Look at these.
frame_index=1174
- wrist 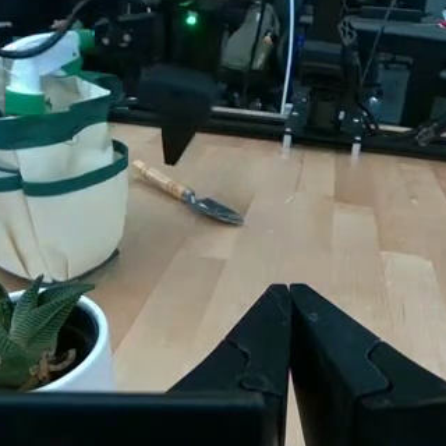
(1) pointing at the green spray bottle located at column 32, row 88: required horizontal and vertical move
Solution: 151 mm to the left and 39 mm up, roughly.
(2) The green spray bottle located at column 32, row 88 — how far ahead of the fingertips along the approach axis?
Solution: 214 mm or so.
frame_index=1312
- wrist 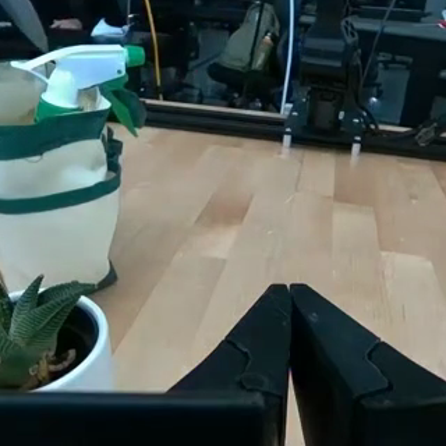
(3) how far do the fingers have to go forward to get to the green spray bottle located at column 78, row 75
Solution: About 258 mm, forward only.
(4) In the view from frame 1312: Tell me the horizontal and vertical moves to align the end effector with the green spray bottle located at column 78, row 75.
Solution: It needs 135 mm to the left and 45 mm up.
